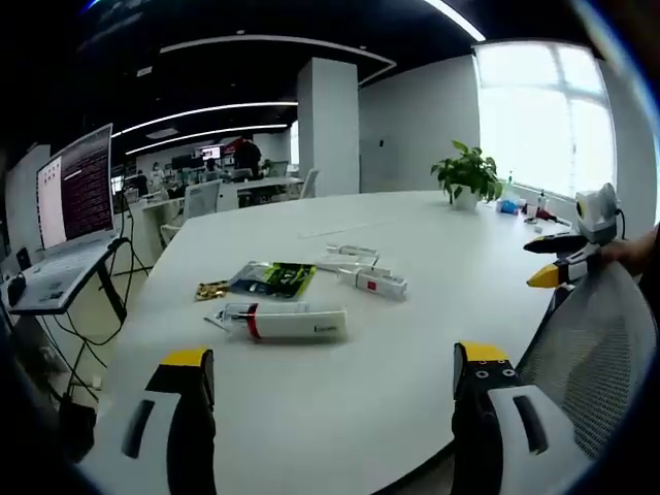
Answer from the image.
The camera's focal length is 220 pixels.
Depth reading at the spot at pixel [334, 114]? A rough figure will do. Say it as you would aloud.
Answer: one hundred eight inches
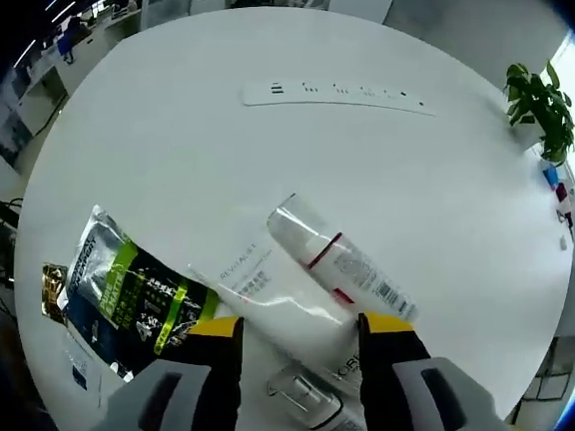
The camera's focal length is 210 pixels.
Depth reading at the spot at pixel [182, 220]? A rough figure will do. Say it as you would aloud.
Answer: six inches
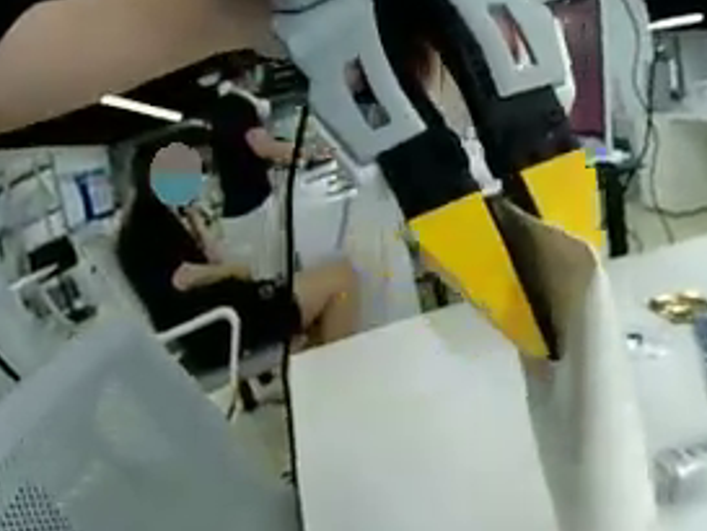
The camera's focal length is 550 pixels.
Depth reading at the spot at pixel [697, 306]? A rough figure will do. Say it as you would aloud.
Answer: eighteen inches
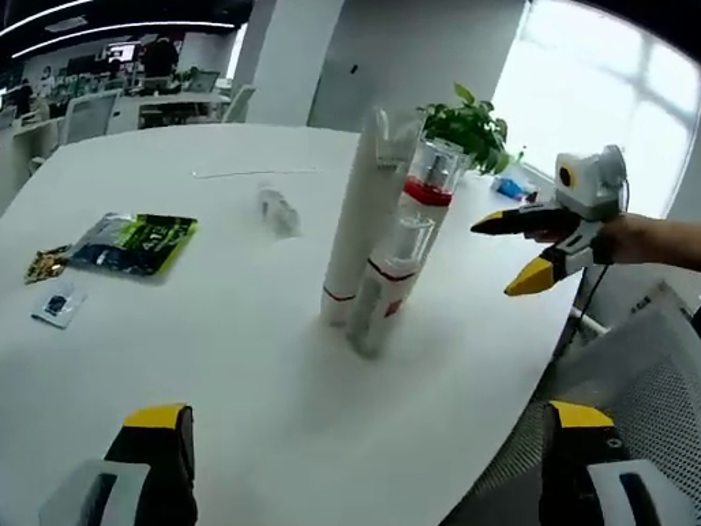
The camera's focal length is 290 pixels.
Depth reading at the spot at pixel [426, 346]? A rough figure will do. Say it as you would aloud.
Answer: ten inches
